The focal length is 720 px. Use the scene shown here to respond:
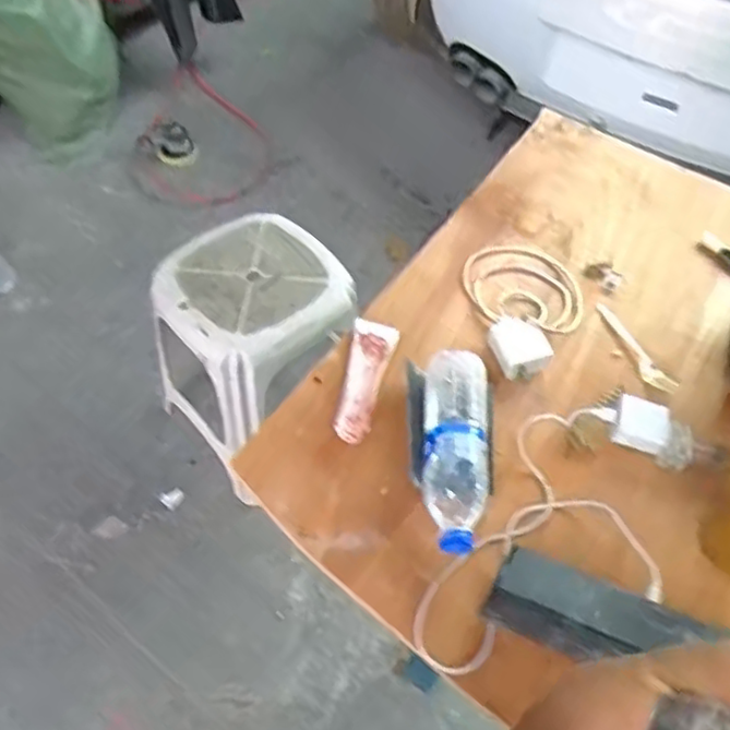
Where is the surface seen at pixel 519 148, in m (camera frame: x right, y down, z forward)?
(0.224, -0.312, 1.041)

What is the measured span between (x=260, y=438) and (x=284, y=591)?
0.732m

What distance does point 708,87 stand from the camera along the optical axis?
162.2 cm

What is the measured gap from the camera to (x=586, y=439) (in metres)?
0.749

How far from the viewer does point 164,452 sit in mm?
1483

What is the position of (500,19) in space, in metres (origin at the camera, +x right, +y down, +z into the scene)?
(0.330, -0.844, 1.766)

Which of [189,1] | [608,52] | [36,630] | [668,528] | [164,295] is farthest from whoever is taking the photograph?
[189,1]

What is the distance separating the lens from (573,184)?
39.65 inches

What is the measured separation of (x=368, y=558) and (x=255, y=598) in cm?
78.3

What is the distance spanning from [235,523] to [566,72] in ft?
4.330

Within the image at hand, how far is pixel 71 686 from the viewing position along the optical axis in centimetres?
136.0

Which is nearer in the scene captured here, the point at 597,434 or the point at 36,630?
the point at 597,434

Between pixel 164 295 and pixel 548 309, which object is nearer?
pixel 548 309

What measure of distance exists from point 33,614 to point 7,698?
0.154 meters

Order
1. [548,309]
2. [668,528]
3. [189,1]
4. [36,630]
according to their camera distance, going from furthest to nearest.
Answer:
[189,1] → [36,630] → [548,309] → [668,528]

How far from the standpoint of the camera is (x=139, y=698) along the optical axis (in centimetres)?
134.2

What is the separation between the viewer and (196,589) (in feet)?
4.603

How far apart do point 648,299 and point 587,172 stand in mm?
237

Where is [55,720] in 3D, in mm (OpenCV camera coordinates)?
(-582, 669, 1333)

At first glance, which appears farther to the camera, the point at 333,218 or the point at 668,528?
the point at 333,218

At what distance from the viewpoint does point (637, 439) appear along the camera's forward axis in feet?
2.425

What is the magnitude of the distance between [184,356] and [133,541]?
15.37 inches

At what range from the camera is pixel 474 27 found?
181.6 cm
